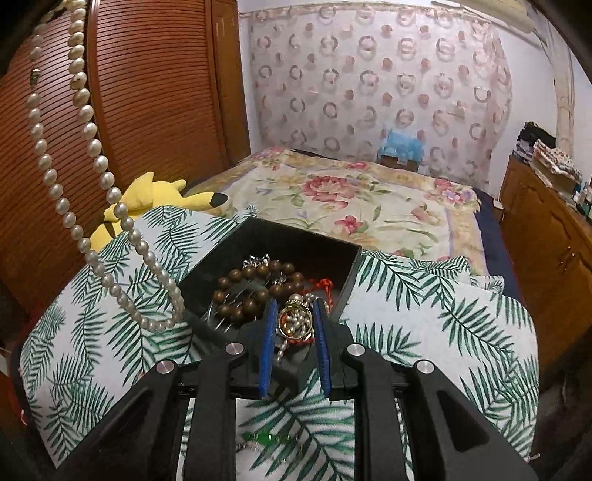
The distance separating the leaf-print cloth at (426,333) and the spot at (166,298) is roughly 29 cm.
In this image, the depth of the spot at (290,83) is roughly 166 cm.
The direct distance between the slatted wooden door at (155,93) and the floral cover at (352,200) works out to 104 cm.
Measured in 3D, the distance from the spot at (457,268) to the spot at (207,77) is 142 cm.
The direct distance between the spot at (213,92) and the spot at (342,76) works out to 110 cm.
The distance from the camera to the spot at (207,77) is 93 cm.
